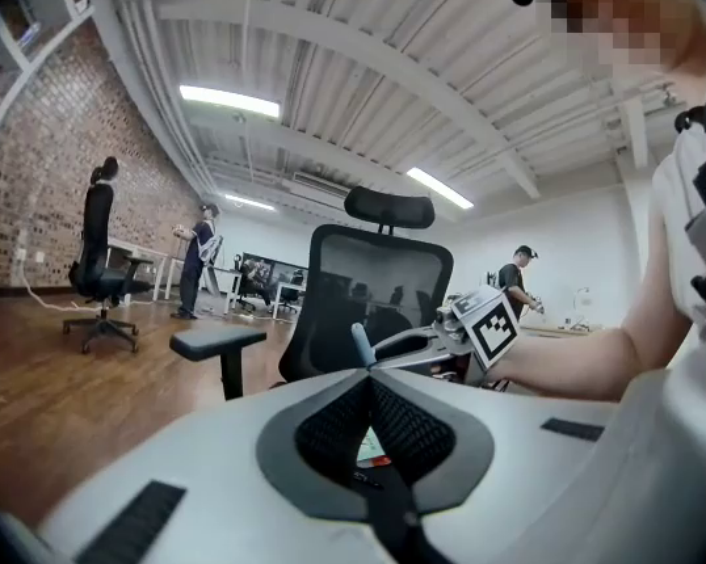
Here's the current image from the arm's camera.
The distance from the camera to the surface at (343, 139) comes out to 2.5 m.
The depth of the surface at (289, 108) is 2.0 m.
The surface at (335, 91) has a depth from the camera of 1.7 m.
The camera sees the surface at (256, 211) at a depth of 4.2 m.
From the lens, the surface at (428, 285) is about 0.6 m away.
